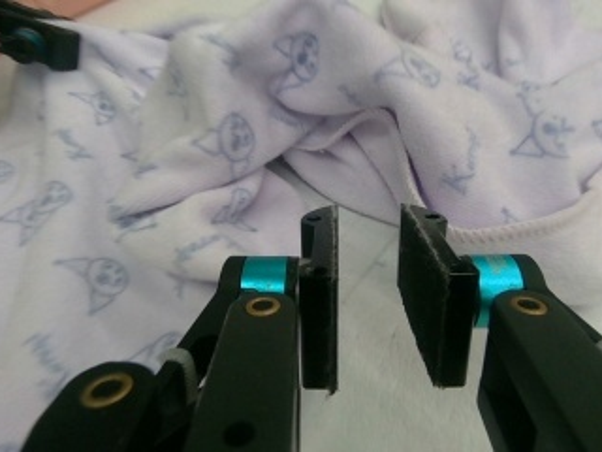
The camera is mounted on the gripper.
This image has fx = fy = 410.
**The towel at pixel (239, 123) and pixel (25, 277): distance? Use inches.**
About 4.8 inches, straight-line.

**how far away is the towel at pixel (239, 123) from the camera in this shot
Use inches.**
About 7.5 inches from the camera.

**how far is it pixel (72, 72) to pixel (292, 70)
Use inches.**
It's about 6.3 inches.

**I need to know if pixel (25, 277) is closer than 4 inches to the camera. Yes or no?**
No.

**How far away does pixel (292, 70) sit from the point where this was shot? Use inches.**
Depth: 7.2 inches.

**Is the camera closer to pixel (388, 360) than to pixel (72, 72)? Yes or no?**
Yes.

